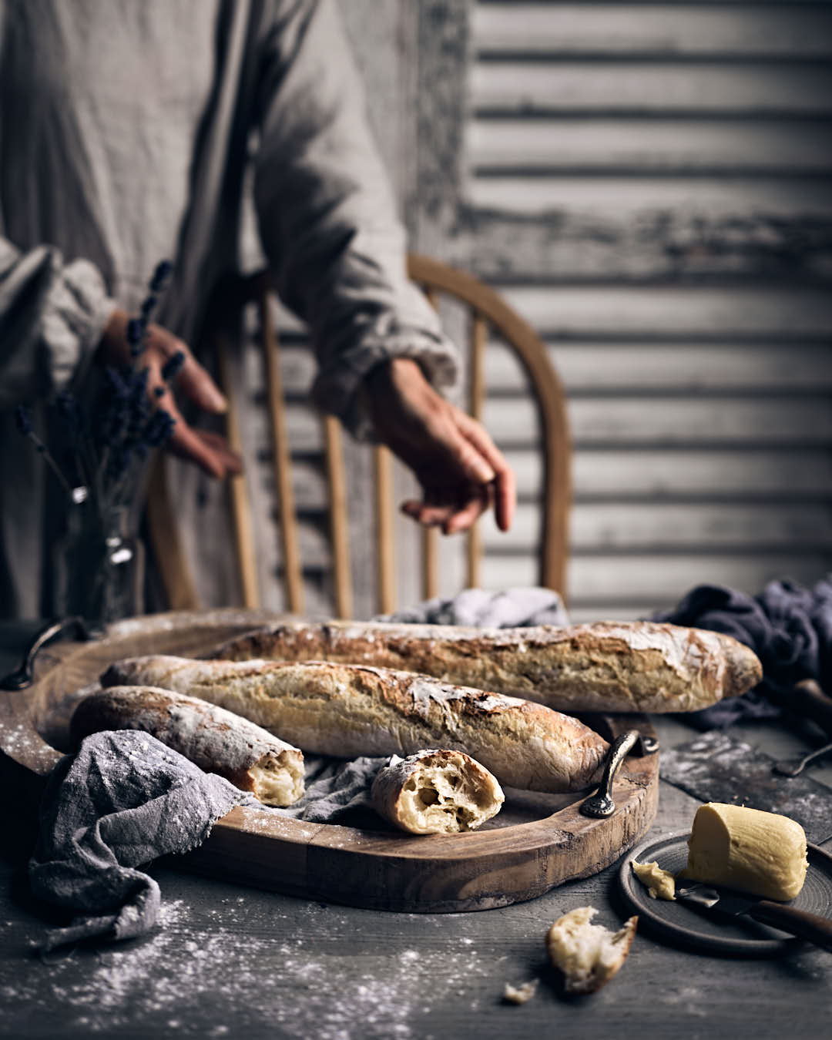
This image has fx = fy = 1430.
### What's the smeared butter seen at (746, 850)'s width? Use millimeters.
48

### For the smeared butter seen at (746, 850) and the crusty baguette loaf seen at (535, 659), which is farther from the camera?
crusty baguette loaf

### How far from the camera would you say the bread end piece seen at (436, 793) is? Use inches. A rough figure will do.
36

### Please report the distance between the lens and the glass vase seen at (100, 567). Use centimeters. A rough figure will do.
128

